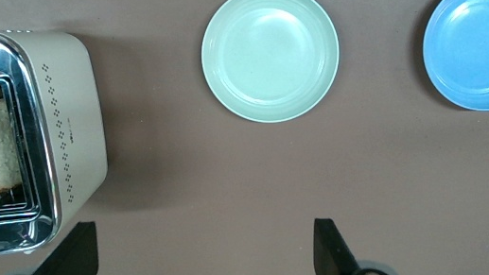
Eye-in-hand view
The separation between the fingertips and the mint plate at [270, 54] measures 16.0 inches.
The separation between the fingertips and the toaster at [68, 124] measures 13.2 inches.
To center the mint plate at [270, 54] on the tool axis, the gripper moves 2.7 inches right and 3.2 inches up.
